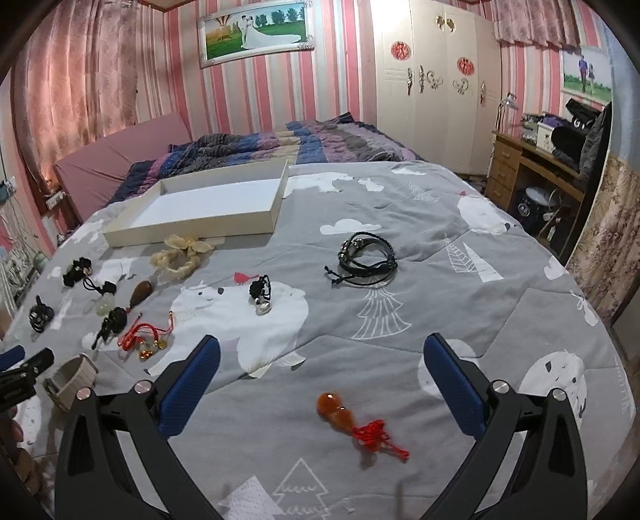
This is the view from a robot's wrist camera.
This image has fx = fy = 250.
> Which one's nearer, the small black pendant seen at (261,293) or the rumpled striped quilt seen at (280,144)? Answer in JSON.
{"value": "small black pendant"}
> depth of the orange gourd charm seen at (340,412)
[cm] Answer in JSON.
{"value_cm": 14.8}
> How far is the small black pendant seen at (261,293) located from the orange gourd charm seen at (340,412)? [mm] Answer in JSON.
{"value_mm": 142}
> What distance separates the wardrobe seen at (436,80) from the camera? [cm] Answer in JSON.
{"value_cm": 182.3}
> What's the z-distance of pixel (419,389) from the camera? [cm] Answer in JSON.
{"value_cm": 15.9}
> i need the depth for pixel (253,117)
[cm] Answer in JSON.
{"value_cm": 255.7}
